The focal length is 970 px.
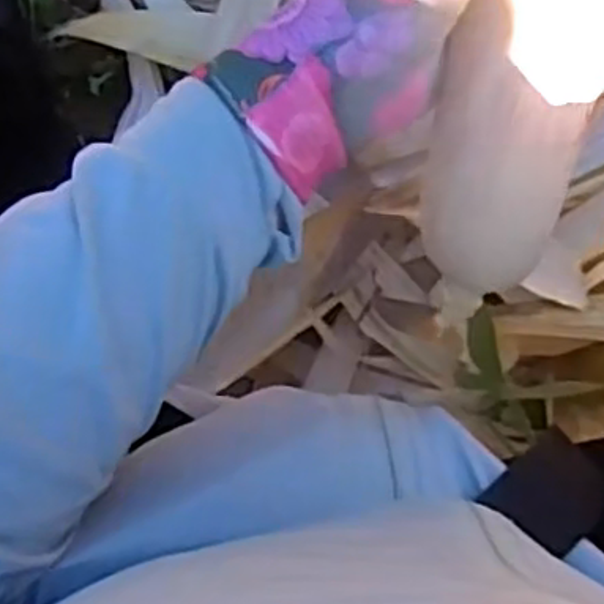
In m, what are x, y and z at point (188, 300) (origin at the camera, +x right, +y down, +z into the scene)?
(-0.038, -0.001, 0.327)

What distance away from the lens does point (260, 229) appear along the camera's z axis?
33.9cm

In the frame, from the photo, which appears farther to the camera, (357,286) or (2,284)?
(357,286)

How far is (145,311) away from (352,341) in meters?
0.352

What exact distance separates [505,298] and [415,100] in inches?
10.14

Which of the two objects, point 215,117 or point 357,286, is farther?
point 357,286

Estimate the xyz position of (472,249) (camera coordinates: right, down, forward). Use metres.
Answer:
(0.070, -0.022, 0.400)

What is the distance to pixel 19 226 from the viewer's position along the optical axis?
1.053 ft

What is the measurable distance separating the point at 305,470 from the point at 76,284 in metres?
0.096

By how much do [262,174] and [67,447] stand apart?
0.361 feet

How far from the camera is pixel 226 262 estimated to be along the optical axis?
33.3 centimetres

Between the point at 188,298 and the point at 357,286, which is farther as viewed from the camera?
the point at 357,286

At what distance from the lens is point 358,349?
0.660 metres

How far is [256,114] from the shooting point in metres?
0.326

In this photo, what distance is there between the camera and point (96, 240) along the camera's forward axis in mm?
313

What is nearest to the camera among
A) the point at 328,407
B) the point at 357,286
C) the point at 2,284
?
the point at 2,284

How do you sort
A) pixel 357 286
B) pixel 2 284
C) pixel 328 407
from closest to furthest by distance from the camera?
1. pixel 2 284
2. pixel 328 407
3. pixel 357 286

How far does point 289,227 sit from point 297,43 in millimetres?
66

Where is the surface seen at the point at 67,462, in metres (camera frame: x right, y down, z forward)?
(-0.075, 0.050, 0.315)

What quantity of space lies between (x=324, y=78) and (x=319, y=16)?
22mm

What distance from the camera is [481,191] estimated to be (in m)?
0.381

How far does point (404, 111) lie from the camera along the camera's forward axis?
1.191ft

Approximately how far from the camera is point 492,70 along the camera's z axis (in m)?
0.354
